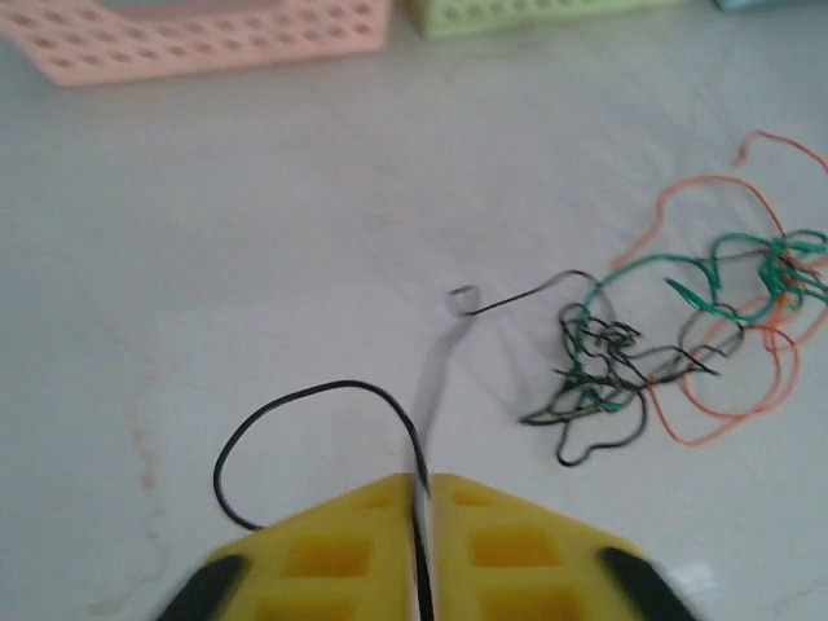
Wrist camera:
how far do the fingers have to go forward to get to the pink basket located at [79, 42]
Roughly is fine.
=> I'd say 21 centimeters.
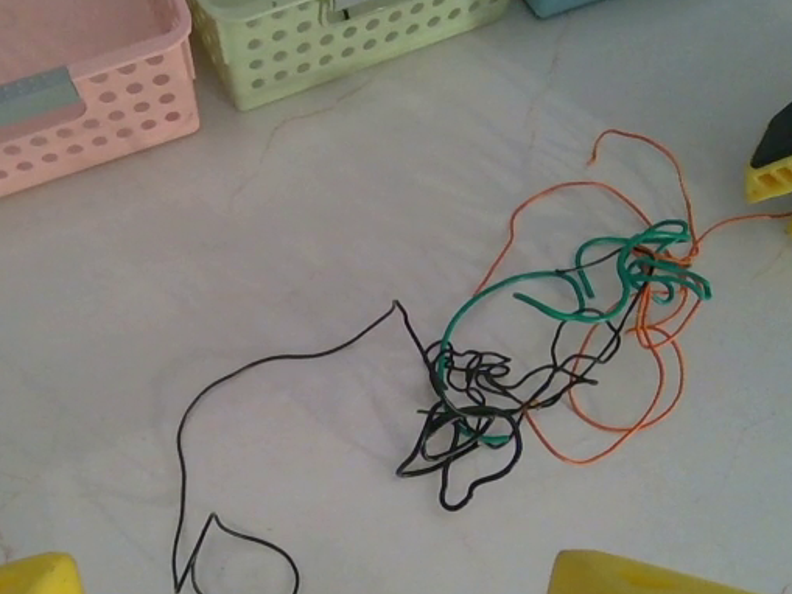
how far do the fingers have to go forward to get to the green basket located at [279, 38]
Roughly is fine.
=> I'd say 30 centimeters.
